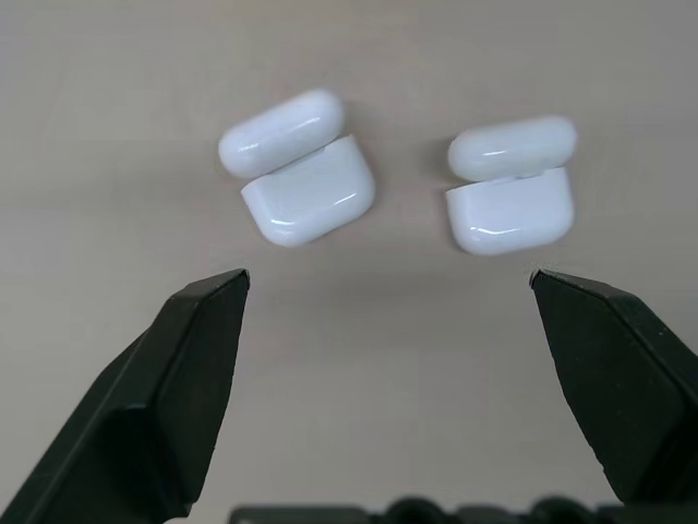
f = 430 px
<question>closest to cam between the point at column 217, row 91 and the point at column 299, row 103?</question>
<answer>the point at column 299, row 103</answer>
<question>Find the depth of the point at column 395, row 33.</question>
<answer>about 6.7 inches</answer>
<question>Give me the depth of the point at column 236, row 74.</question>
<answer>about 6.6 inches</answer>
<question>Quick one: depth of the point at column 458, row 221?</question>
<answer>about 6.2 inches</answer>
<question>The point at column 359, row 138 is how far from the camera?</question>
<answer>about 6.7 inches</answer>
